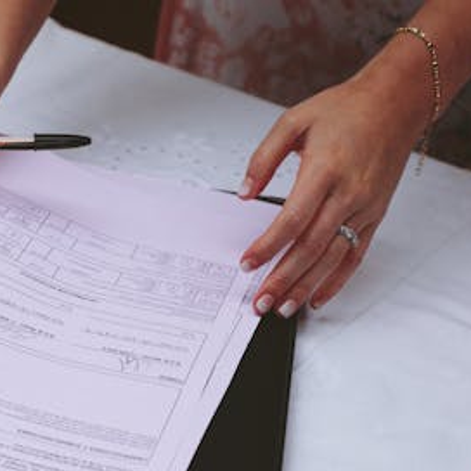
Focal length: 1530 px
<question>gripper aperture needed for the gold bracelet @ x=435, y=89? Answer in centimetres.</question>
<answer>0.4 cm</answer>
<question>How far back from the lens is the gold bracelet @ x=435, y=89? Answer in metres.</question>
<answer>0.832 m</answer>
